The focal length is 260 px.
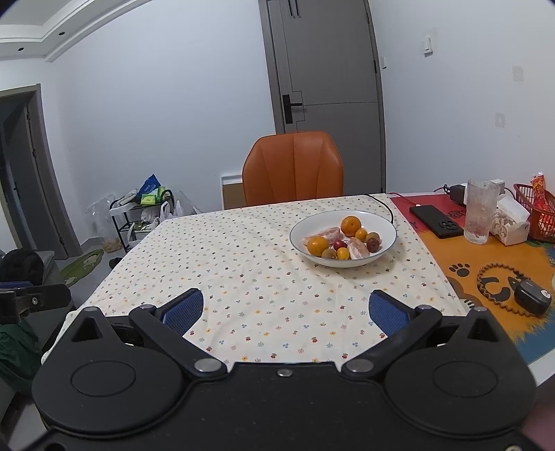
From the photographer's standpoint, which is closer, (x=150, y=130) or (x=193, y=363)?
(x=193, y=363)

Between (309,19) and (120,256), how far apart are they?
2.715m

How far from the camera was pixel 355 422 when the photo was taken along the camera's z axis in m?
0.039

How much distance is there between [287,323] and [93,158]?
2.717 m

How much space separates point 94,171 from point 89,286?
1171 mm

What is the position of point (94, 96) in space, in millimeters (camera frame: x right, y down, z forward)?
(-1856, -1291, 1755)

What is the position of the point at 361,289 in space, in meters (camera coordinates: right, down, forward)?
(0.120, 0.096, 0.386)

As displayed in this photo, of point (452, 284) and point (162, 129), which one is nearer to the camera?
point (452, 284)

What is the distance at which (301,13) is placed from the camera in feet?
4.992

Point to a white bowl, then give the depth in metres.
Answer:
(388, 227), 0.493 metres

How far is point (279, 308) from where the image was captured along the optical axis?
14.82 inches

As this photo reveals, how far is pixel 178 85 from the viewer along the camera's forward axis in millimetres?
1794

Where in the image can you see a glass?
(480, 211)

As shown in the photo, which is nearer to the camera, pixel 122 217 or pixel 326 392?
pixel 326 392

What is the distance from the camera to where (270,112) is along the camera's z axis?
192.1cm

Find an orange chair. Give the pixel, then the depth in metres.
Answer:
(293, 166), 1.240 metres

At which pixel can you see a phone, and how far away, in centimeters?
(435, 220), 54.4 centimeters

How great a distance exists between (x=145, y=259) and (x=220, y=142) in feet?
5.497

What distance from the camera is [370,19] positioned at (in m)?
1.503

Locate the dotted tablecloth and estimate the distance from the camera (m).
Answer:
(242, 271), 0.480 m

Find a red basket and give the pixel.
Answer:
(534, 211)

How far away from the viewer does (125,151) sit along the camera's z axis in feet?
6.645

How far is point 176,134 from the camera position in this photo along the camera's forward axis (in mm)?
1982
